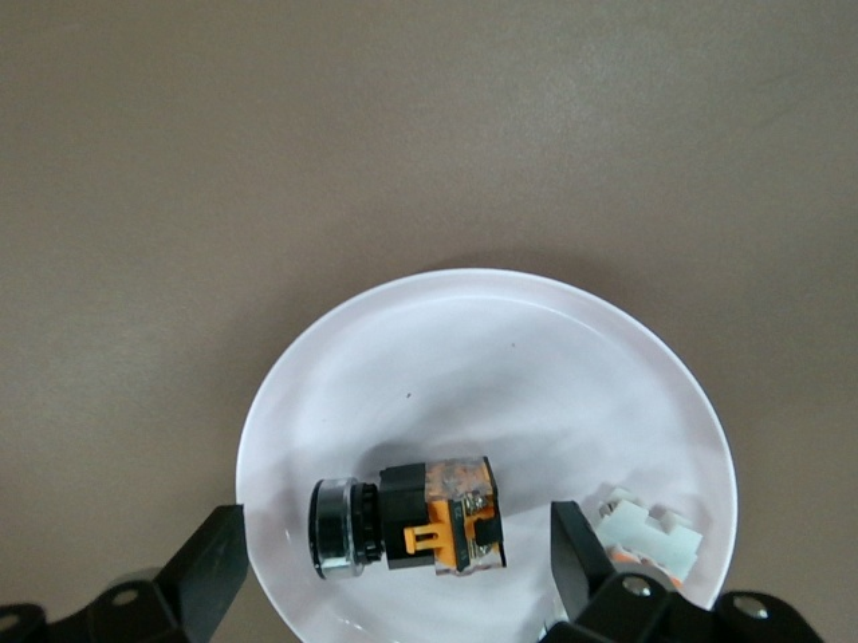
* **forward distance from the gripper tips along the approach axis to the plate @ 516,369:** 3.6 cm
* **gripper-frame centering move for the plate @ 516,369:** 4.3 cm to the right; 3.9 cm up
